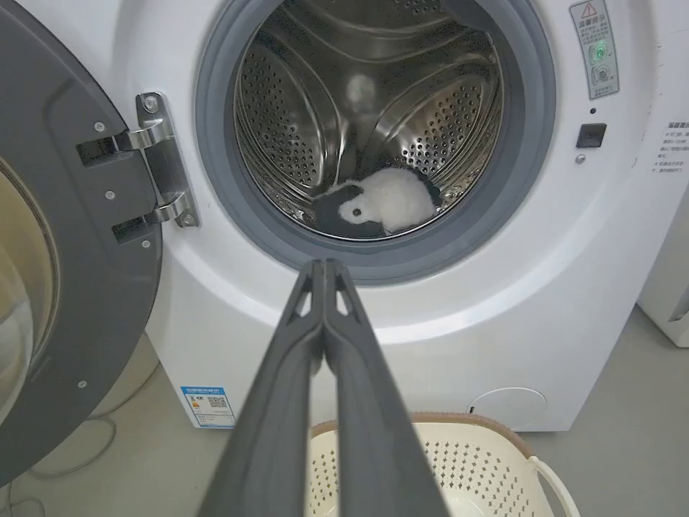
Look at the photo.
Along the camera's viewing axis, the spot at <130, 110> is 319 mm out.
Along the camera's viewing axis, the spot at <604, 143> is 330 mm out.
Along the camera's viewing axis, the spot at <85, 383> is 338 mm out.
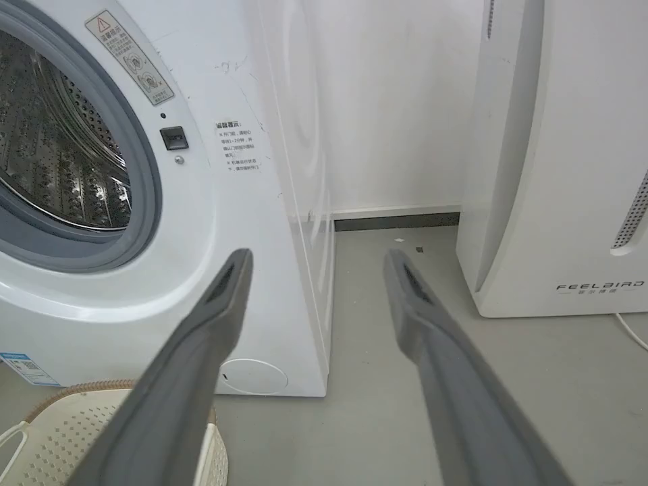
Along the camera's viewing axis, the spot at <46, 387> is 675 mm out.
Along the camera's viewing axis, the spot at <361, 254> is 899 mm out.
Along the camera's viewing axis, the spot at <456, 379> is 71 mm out.
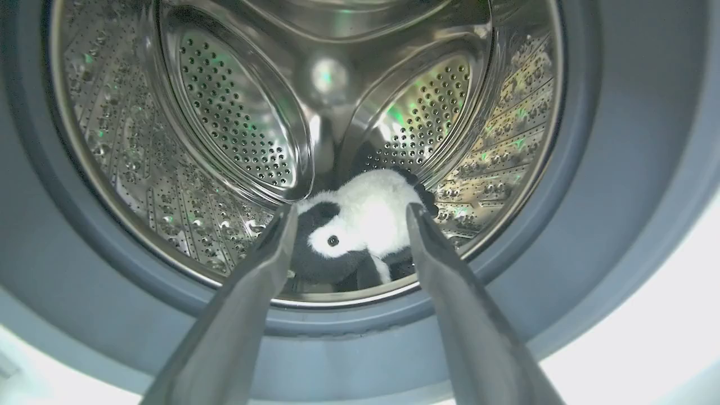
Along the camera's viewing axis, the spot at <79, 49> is 153 mm out.
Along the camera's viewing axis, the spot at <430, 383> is 173 mm out.
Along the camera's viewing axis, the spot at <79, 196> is 161 mm out.
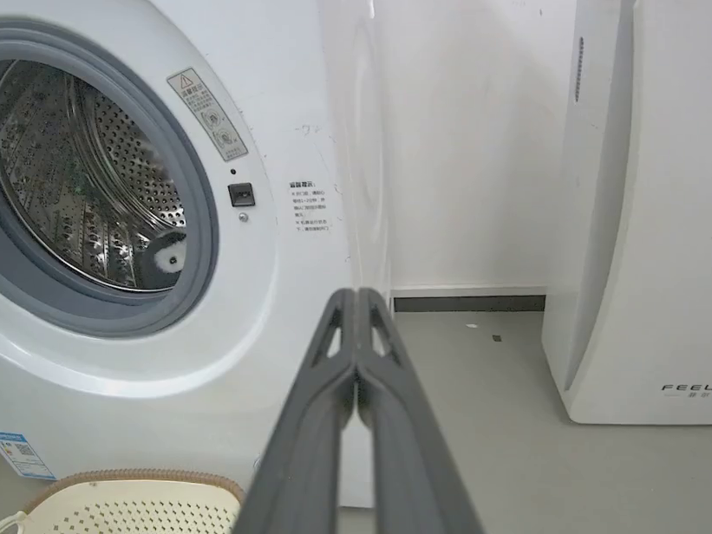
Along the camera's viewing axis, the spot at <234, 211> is 411 mm out.
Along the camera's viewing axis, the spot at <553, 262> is 735 mm out.
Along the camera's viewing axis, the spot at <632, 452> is 643 mm out.
